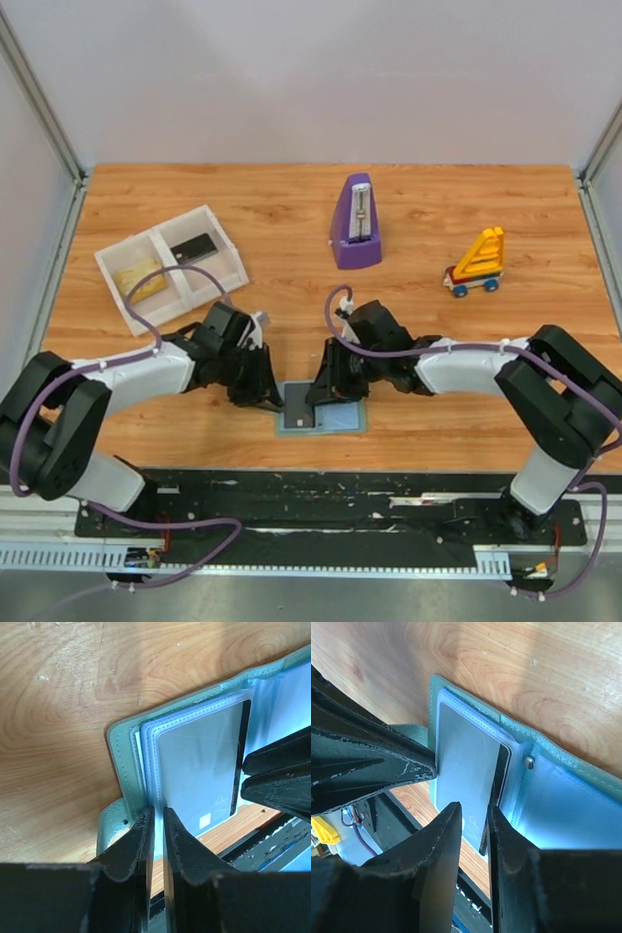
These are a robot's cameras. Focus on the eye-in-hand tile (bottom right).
the top sleeve located at (468, 761) side-to-side offset from the gripper axis: 0.3 centimeters left
the top sleeve located at (468, 761) ahead of fingertips along the gripper's pointing direction: 2.3 centimeters
